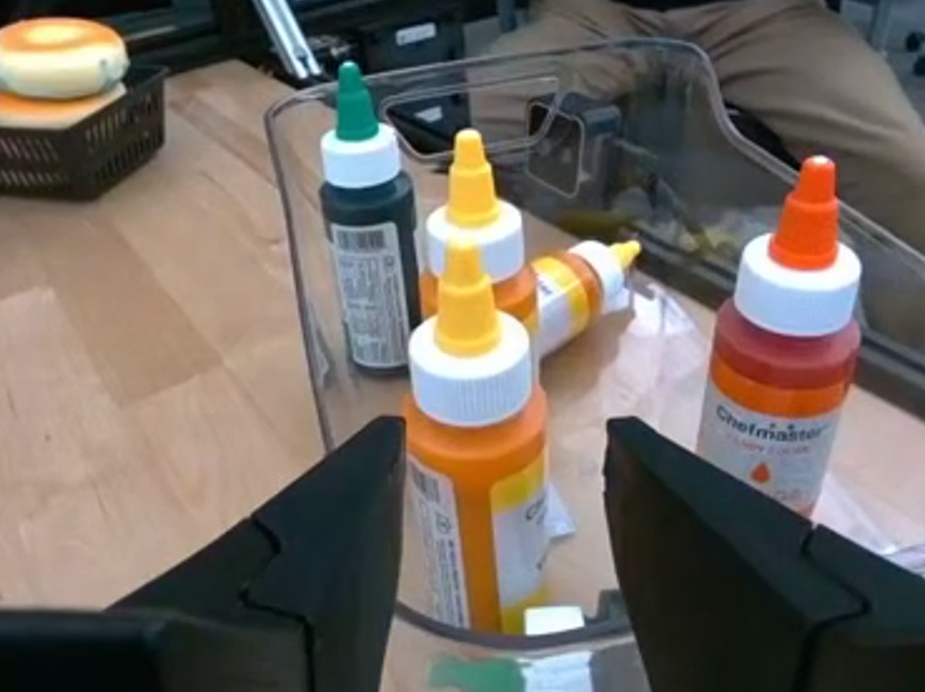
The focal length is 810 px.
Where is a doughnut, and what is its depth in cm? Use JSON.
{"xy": [53, 56], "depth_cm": 49.2}
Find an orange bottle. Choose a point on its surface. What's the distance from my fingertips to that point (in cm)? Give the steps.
Where the fingertips would meet: at (501, 453), depth ~ 11.0 cm
Orange bottle: at (477, 219), depth ~ 22.1 cm
Forward = object depth - fingertip depth = 22.1 - 11.0 = 11.1 cm
Right of the fingertips ~ 0.4 cm
Down from the fingertips ~ -4.4 cm
Straight-line distance = sqrt(forward**2 + right**2 + down**2) = sqrt(11.1**2 + 0.4**2 + (-4.4)**2) = 11.9 cm
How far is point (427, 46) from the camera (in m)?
0.85
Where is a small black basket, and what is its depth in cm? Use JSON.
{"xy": [63, 164], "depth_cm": 49.7}
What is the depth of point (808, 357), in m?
0.20
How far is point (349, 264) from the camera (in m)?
0.30
